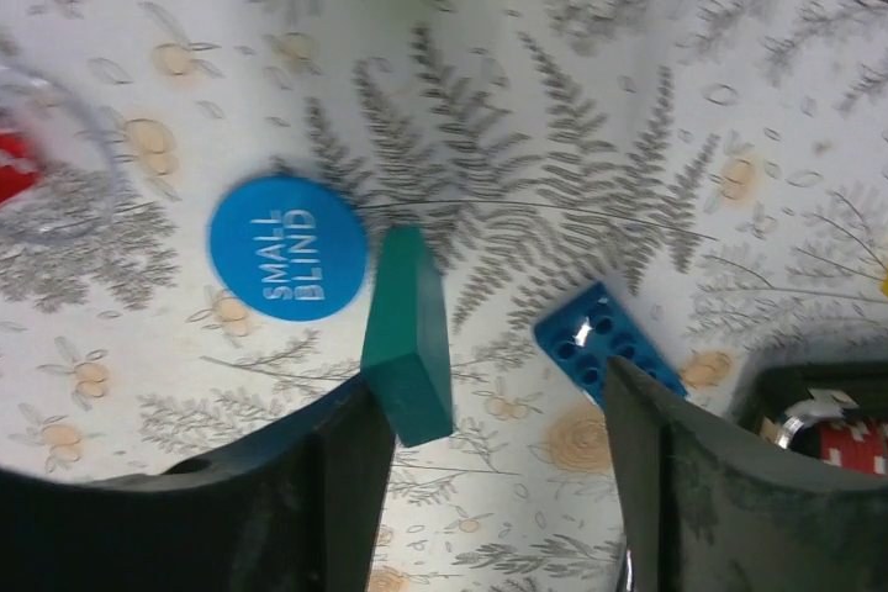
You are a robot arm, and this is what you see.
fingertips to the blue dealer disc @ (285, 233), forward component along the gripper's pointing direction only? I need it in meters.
It's 0.043 meters.
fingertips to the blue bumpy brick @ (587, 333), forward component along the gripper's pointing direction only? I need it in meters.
It's 0.033 meters.
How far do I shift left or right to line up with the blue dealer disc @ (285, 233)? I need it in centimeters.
That's 6.8 centimeters left.
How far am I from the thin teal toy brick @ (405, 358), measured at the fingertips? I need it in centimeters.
Estimated at 3.8 centimeters.
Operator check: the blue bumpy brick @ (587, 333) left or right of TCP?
Right.
